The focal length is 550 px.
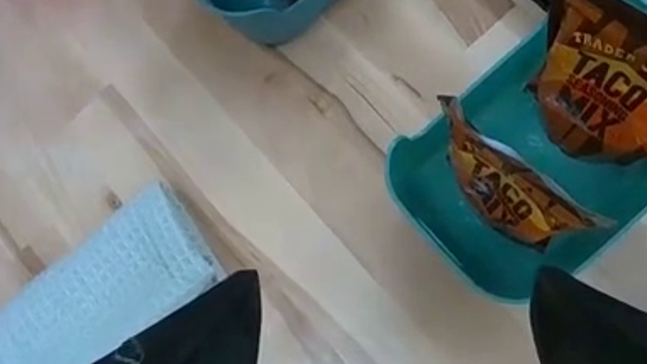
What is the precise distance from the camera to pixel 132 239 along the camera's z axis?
32.4 centimetres

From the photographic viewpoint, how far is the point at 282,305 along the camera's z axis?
0.324 metres

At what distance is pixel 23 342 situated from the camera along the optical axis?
32.9 centimetres

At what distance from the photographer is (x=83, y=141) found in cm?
37.5

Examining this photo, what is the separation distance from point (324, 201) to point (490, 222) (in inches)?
3.86

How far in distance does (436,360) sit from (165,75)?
0.248 m

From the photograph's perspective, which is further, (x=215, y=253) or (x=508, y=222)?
(x=215, y=253)

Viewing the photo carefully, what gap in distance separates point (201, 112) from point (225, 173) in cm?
4.5

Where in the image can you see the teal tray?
(453,225)

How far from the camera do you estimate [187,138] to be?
14.19 inches

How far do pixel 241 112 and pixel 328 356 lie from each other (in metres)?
0.160

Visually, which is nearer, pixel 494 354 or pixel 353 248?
pixel 494 354

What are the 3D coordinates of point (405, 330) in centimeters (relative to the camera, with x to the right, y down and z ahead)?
(4.7, 8.4, 30.7)

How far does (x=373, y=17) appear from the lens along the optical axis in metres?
0.351

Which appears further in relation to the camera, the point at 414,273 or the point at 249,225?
the point at 249,225

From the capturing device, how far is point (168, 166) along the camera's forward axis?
35.9 centimetres

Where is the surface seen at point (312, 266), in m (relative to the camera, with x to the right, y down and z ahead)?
(-0.006, 0.050, 0.326)

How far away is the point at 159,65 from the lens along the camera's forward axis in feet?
1.233
